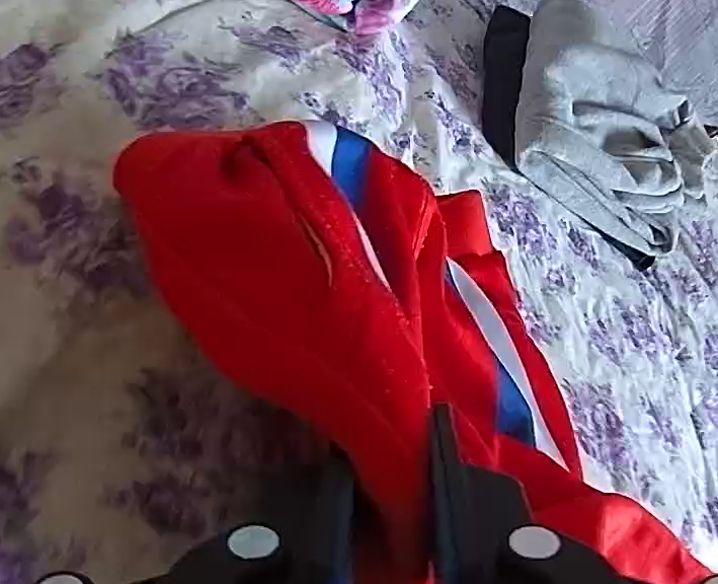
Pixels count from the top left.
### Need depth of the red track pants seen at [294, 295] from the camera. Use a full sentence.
In this image, the depth of the red track pants seen at [294, 295] is roughly 13.2cm.

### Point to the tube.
I can't spot any tube.

